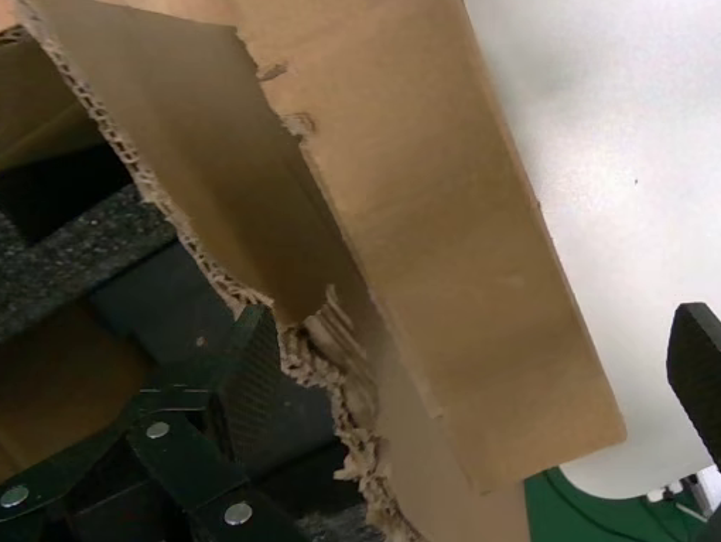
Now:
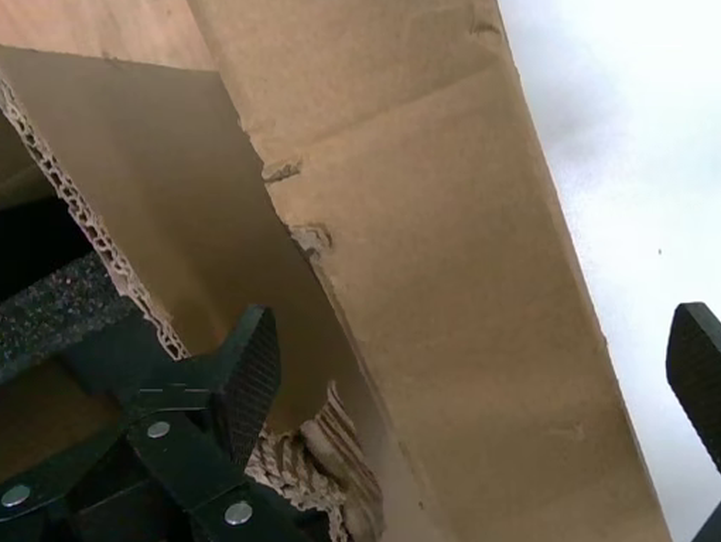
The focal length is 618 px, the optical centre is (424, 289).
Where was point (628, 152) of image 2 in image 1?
[604, 87]
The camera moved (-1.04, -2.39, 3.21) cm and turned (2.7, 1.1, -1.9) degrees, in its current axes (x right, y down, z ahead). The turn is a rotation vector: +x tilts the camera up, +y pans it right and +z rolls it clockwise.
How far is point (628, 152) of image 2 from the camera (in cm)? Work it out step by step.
In image 1: (604, 87)
Lens distortion: small
Corrected for the turn = (604, 87) rotated by (-2.7, -1.1, 1.9) degrees = (595, 125)
Disparity in x = 595 - 628 = -33 px
Pixels from centre = 595 - 424 = 171 px
Depth = (focal length * move right - pixels from centre * move ahead) / disparity = (618 * (-1.04) - 171 * 3.21) / (-33) = (-642.72 - 548.91) / (-33) = -1191.63 / (-33) = 36.1 cm
